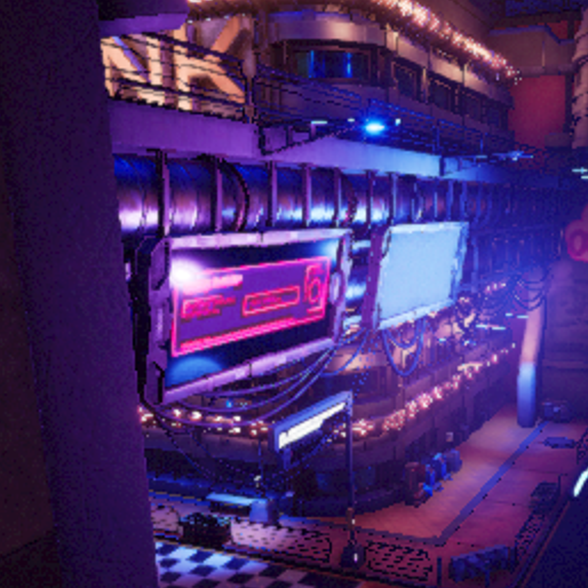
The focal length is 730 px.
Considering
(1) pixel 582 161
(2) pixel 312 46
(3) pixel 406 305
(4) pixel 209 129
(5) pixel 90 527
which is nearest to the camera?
(5) pixel 90 527

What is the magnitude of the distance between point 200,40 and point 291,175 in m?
16.2

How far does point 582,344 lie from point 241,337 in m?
37.2

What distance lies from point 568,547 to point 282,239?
20884 millimetres

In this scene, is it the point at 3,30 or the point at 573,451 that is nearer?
the point at 3,30

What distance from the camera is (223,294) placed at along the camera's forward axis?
15.2 metres

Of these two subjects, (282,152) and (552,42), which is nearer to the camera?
(282,152)

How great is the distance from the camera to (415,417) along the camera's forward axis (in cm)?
3767

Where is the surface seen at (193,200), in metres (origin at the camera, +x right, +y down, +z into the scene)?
(-1.82, -1.72, 15.20)

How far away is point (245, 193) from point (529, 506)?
23179 millimetres

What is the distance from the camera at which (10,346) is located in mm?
8582

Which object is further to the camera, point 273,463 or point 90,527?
point 273,463

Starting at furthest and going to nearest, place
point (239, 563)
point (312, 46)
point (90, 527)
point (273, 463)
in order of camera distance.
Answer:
point (273, 463), point (312, 46), point (239, 563), point (90, 527)

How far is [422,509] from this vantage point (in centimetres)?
3369

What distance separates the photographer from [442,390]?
38.6 meters

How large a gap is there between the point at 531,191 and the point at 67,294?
33017mm

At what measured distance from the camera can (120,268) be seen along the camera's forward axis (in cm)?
1156

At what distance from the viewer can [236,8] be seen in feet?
107

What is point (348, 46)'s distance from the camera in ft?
105

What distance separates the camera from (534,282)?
144ft

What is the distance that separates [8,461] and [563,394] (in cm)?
4482

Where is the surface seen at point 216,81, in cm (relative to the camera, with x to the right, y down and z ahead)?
(-279, -828, 3172)

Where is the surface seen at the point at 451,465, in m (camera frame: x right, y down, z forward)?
(8.65, 9.43, 38.39)
